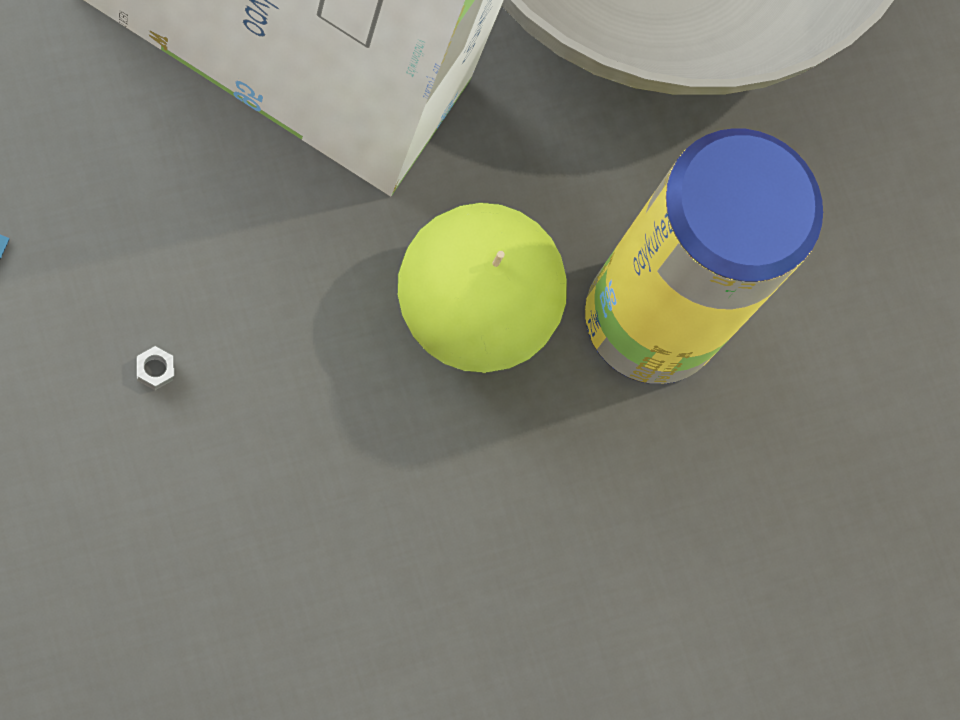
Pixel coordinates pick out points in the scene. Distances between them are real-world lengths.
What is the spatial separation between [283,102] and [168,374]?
110 mm

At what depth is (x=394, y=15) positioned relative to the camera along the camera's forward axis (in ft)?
2.398

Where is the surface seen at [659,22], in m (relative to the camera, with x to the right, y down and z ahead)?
(0.071, -0.133, 0.896)

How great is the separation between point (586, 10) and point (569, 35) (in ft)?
0.074

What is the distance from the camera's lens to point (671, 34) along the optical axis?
2.935 feet

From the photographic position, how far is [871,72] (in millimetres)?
912

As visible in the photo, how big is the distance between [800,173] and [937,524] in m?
0.184

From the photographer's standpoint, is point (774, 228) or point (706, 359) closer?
point (774, 228)

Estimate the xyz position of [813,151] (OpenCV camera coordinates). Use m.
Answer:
(0.132, -0.082, 0.898)

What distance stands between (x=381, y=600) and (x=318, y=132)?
0.175 meters

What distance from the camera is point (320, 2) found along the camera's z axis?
0.752 metres

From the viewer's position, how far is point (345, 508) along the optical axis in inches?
32.53

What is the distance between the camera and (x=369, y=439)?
835 mm

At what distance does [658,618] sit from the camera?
83.5cm

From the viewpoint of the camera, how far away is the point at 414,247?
816 mm

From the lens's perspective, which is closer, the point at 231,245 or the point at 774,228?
the point at 774,228

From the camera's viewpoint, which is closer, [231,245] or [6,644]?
[6,644]

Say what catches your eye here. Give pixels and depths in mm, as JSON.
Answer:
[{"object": "can", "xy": [703, 255], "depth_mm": 734}]
